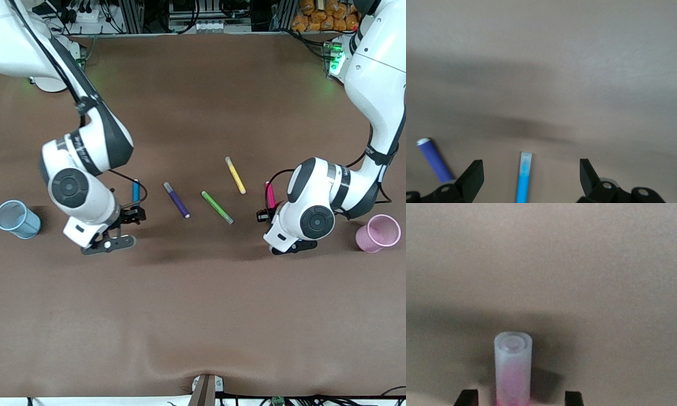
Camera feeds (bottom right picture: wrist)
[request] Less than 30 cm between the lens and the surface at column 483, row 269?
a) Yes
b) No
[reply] a) Yes
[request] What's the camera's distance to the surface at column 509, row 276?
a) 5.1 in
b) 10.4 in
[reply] a) 5.1 in
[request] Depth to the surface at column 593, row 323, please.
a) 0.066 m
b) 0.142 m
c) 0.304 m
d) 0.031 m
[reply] b) 0.142 m
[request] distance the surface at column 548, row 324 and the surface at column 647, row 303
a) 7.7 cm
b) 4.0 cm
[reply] b) 4.0 cm
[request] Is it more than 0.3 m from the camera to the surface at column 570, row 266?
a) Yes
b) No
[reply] b) No
